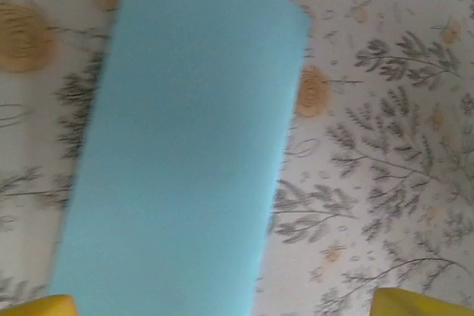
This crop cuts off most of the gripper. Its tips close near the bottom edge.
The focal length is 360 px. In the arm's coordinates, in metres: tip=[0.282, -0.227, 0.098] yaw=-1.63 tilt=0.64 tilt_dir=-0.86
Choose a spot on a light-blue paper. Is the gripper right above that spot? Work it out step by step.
Light-blue paper: at (162, 245)
Where the gripper would land: (136, 249)
Offset right in the image ≈ 0.012 m
Offset up in the image ≈ 0.001 m
Image right, in the arm's axes = (cos(yaw), sin(yaw)) = (cos(-1.63), sin(-1.63)) = (-0.059, -0.998)
Image up, in the arm's axes = (-sin(yaw), cos(yaw)) = (0.998, -0.059)
Move = offset right × image right + offset up × image up = 0.012 × (-0.059, -0.998) + 0.001 × (0.998, -0.059) = (0.000, -0.012) m
Target = tip + move = (0.282, -0.227) + (0.000, -0.012) = (0.282, -0.239) m
Length of the move = √(0.000² + (-0.012)²) = 0.012 m
Lined up (within 0.02 m)? 0.012 < 0.02, so yes
